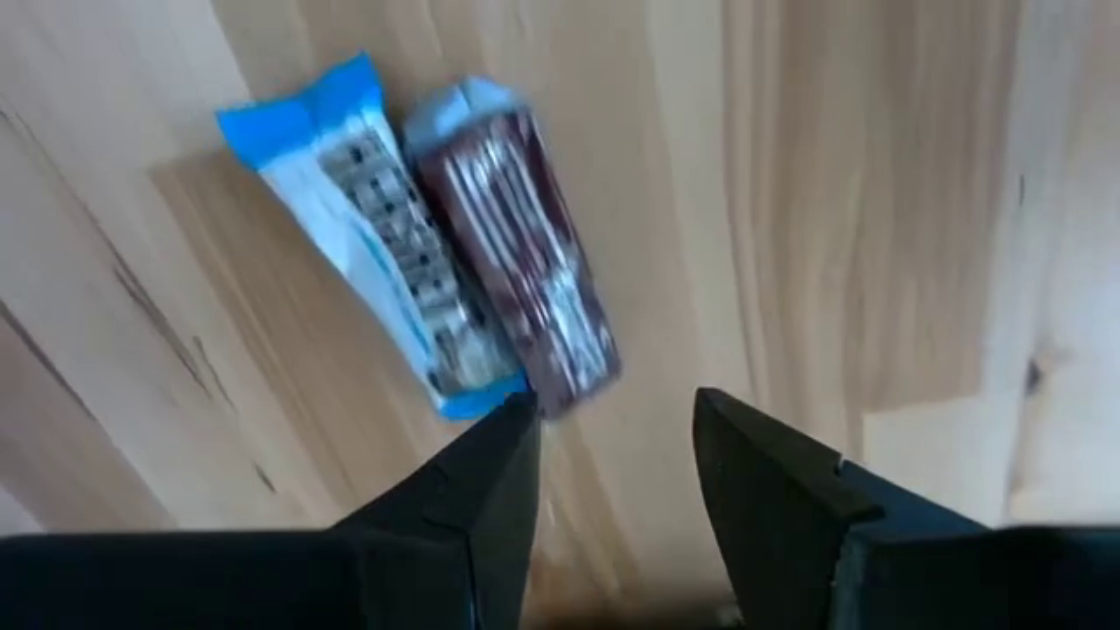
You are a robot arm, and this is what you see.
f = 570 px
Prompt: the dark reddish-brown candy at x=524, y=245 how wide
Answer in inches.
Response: 1

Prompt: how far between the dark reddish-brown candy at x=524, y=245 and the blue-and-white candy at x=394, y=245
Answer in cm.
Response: 3

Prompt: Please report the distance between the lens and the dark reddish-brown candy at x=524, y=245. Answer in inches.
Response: 5

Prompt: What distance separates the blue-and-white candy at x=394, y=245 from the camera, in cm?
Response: 13

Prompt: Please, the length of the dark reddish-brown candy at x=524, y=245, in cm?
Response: 8

